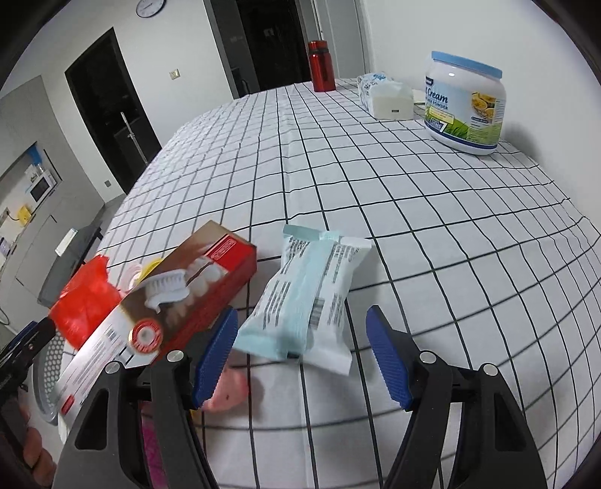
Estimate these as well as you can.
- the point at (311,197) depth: 0.248 meters
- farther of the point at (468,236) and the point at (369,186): the point at (369,186)
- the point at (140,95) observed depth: 1.386 meters
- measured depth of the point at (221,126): 0.521 meters
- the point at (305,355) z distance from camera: 0.122 meters
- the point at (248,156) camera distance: 0.351 meters
